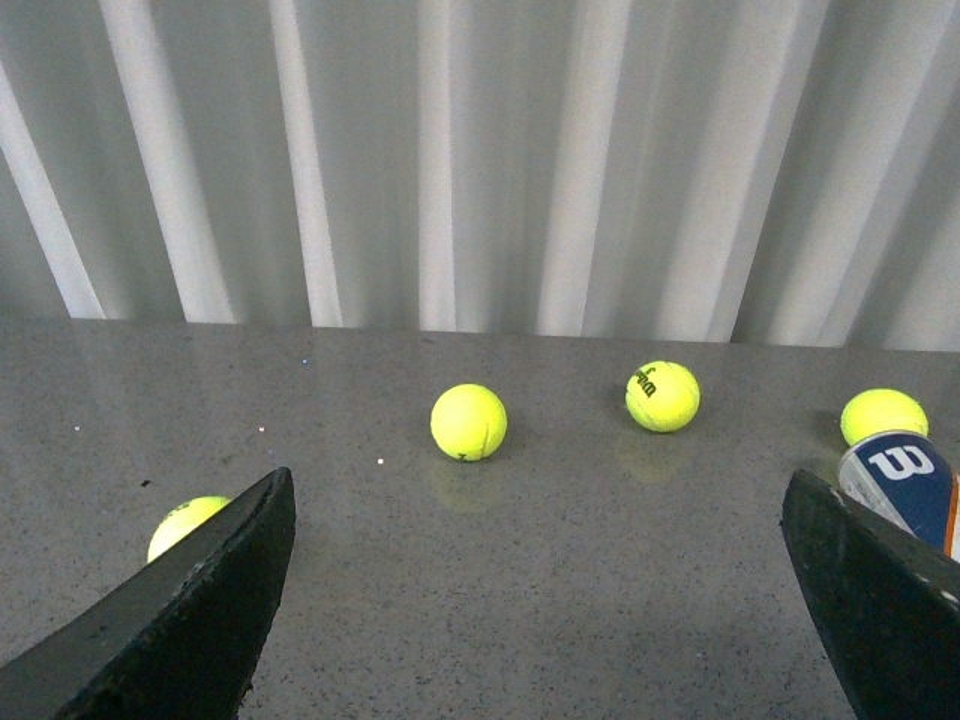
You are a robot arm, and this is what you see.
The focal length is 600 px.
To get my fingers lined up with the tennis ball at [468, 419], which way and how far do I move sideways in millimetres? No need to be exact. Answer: 17 to the left
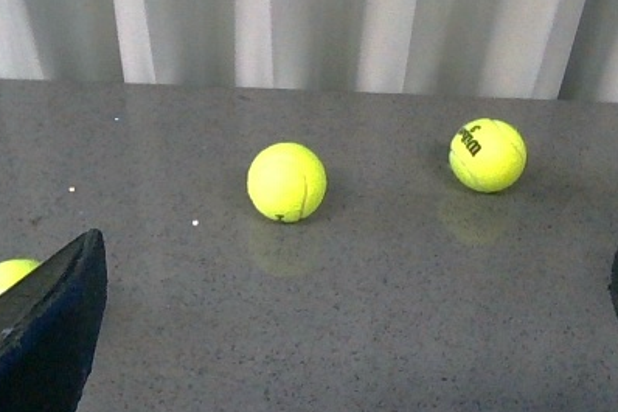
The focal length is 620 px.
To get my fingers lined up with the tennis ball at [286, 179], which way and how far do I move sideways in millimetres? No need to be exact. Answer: 17 to the left
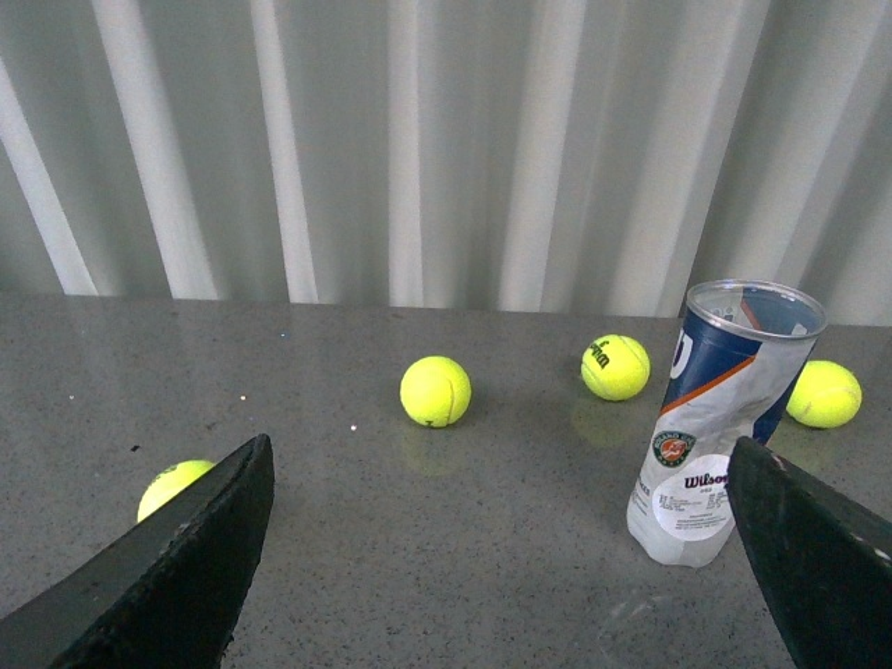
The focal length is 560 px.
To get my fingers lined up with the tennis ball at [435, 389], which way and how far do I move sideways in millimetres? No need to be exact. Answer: 17 to the left
